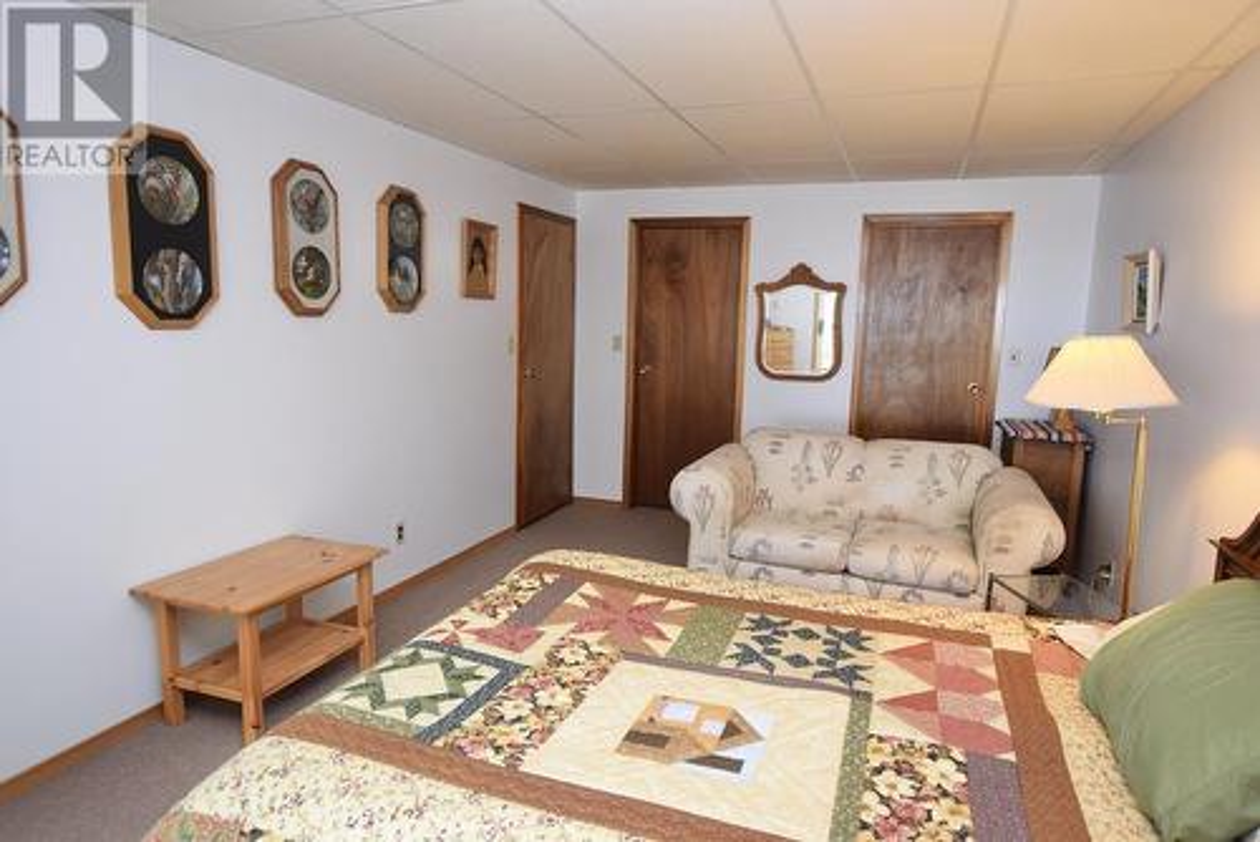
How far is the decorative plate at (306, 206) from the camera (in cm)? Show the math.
Opposite edges: (309, 178), (309, 233)
Actual span ≈ 21.4 cm
Span in the image = 233 − 178 = 55 px
Focal length ≈ 760 px
Depth = focal length × actual span ÷ span in the image = 760 × 21.4 ÷ 55 = 295.7 cm
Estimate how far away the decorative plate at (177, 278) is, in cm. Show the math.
Opposite edges: (173, 248), (173, 317)
Actual span ≈ 22.0 cm
Span in the image = 317 − 248 = 69 px
Depth = focal length × actual span ÷ span in the image = 760 × 22.0 ÷ 69 = 242.3 cm
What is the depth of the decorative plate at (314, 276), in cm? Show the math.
Opposite edges: (312, 245), (312, 299)
Actual span ≈ 21.3 cm
Span in the image = 299 − 245 = 54 px
Depth = focal length × actual span ÷ span in the image = 760 × 21.3 ÷ 54 = 299.8 cm
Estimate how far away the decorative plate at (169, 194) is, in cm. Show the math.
Opposite edges: (168, 156), (168, 225)
Actual span ≈ 21.5 cm
Span in the image = 225 − 156 = 69 px
Depth = focal length × actual span ÷ span in the image = 760 × 21.5 ÷ 69 = 236.8 cm
